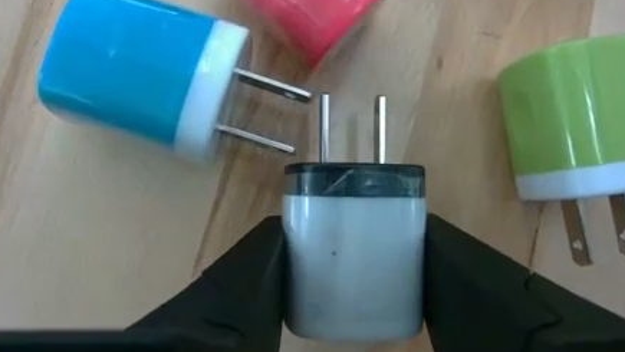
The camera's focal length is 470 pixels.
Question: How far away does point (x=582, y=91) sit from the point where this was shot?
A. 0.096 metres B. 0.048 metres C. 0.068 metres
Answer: A.

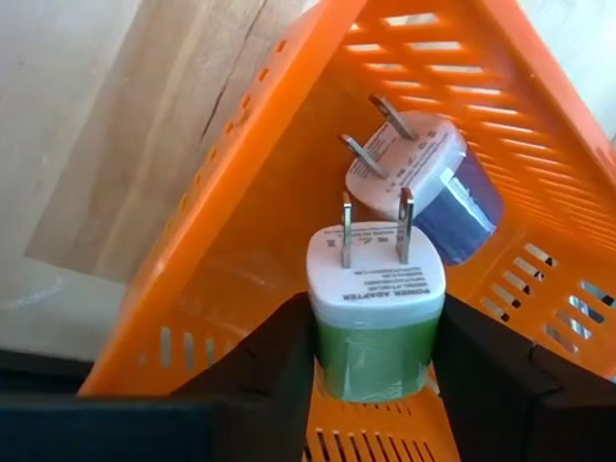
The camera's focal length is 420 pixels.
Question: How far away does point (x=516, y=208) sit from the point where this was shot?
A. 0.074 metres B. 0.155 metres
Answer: B.

